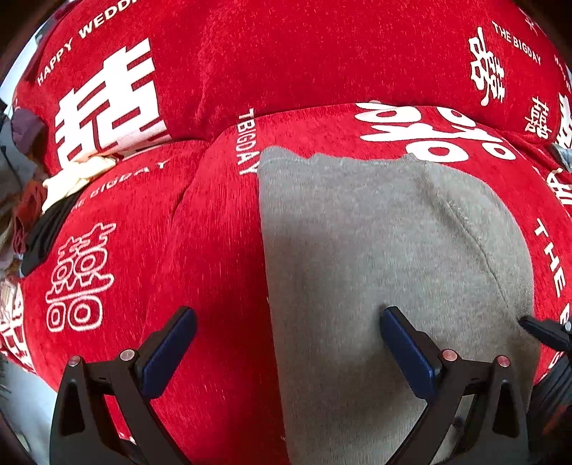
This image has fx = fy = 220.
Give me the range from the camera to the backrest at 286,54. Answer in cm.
26 cm
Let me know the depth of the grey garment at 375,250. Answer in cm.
13 cm
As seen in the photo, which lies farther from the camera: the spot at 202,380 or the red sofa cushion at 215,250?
the red sofa cushion at 215,250
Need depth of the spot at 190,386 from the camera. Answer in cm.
14 cm
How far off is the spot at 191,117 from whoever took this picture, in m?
0.35 m
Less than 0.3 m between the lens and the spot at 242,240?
yep
